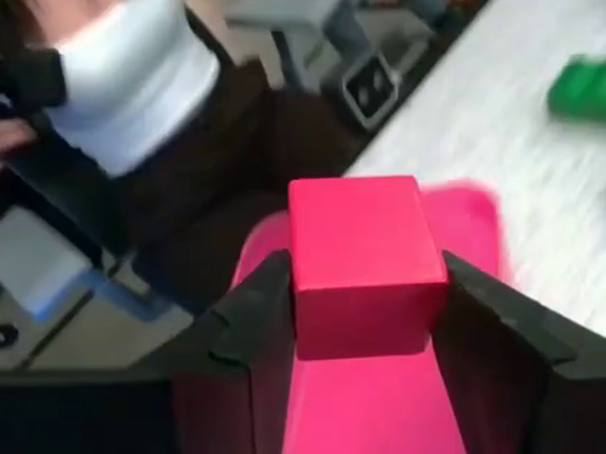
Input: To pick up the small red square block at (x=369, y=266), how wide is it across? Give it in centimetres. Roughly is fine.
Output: I'd estimate 3 cm.
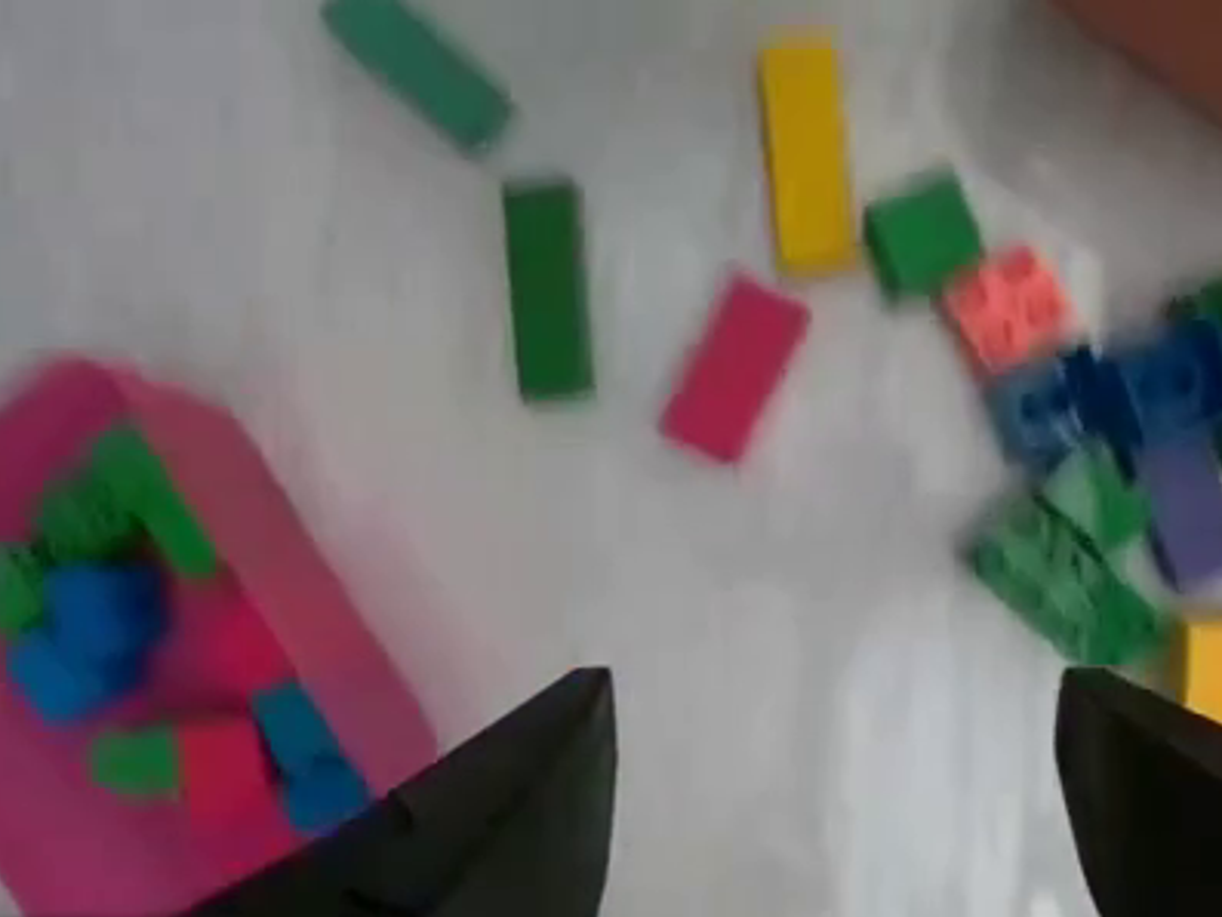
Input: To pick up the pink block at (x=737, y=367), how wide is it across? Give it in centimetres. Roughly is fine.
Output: I'd estimate 3 cm.
